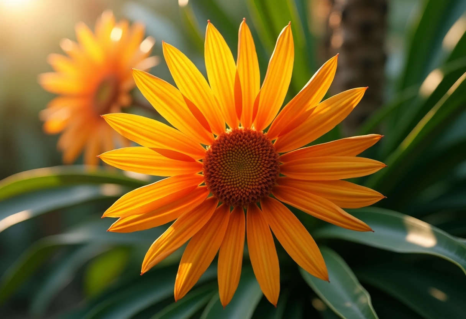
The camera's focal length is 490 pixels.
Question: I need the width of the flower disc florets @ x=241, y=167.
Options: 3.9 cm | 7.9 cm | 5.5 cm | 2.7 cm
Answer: 2.7 cm

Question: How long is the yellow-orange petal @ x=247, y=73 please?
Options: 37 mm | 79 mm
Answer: 37 mm

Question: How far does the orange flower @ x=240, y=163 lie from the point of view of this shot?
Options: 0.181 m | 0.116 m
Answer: 0.181 m

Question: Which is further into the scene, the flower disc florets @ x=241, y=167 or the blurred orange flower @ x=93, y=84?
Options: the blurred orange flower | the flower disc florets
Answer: the blurred orange flower

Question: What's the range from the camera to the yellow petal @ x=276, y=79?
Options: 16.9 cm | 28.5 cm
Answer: 16.9 cm

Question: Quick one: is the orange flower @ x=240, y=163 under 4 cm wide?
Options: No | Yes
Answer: No

